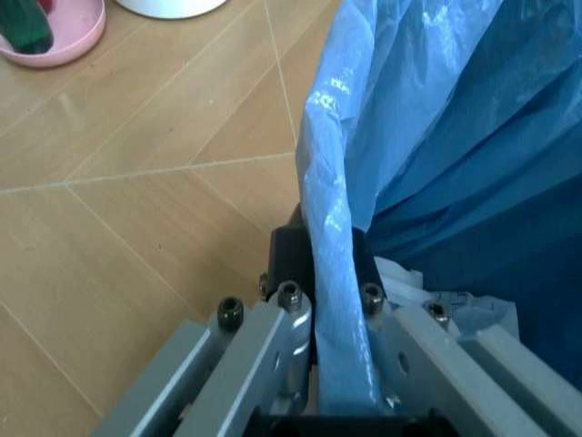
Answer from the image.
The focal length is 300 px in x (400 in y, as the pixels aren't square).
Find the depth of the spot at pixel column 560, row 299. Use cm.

It's about 17.4 cm away.

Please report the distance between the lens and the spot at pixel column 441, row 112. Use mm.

Maybe 174 mm.

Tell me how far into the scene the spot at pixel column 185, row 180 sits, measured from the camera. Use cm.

Its depth is about 50.9 cm.

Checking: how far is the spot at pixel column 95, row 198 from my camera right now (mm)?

475 mm from the camera.

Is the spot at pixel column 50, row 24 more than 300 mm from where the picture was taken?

Yes

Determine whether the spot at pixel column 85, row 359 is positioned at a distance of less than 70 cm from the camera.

Yes

